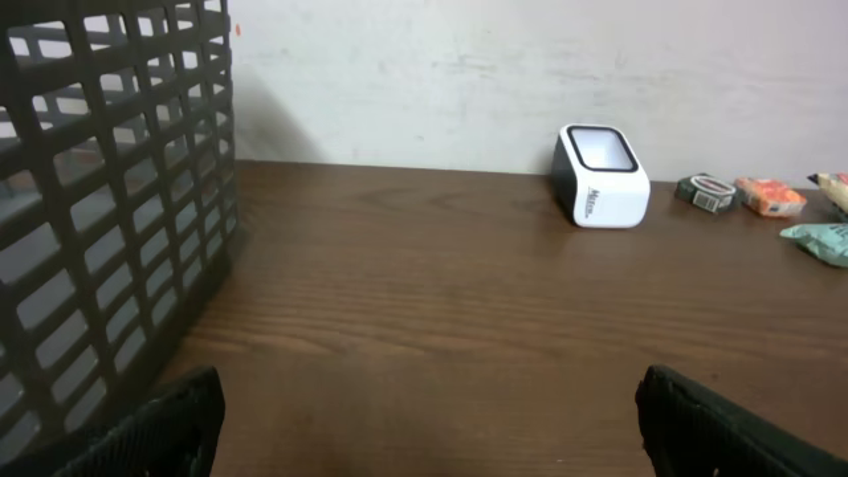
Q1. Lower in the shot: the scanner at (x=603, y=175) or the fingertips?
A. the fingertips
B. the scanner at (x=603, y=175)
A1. A

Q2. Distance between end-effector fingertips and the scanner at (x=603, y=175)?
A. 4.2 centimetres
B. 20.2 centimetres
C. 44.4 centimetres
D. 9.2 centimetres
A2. C

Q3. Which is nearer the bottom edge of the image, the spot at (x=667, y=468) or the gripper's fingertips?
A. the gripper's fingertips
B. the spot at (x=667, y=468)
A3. B

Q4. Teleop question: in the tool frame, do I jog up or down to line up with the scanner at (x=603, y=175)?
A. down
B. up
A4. A

